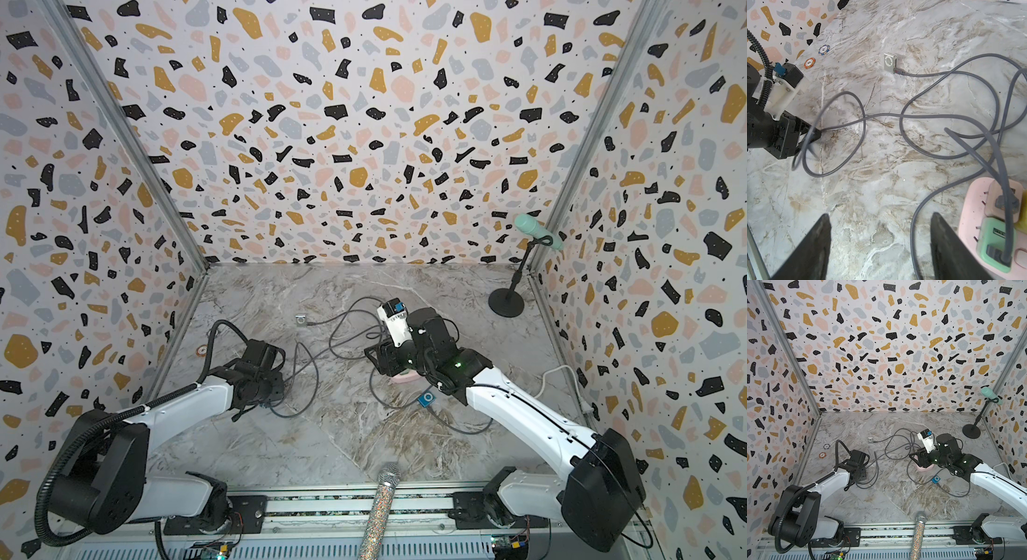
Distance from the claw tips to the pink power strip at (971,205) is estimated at 186 millimetres.
